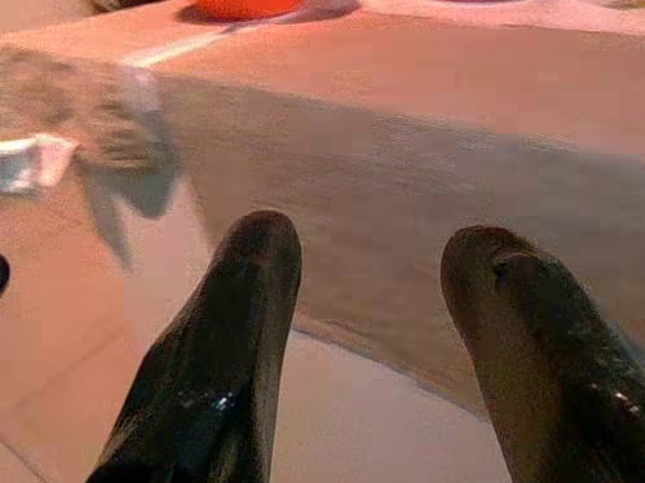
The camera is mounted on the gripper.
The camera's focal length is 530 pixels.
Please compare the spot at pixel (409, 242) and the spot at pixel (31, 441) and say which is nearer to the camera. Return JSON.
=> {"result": "spot at pixel (409, 242)"}
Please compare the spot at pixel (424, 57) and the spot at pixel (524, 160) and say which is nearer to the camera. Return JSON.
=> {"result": "spot at pixel (524, 160)"}
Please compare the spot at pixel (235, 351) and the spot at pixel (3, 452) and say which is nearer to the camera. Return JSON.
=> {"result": "spot at pixel (235, 351)"}
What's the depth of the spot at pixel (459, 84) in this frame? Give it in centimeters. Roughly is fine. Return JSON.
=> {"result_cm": 27}
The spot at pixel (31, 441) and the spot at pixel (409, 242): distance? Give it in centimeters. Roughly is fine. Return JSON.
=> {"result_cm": 95}
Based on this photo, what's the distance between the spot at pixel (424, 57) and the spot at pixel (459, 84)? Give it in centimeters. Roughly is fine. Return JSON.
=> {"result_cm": 6}
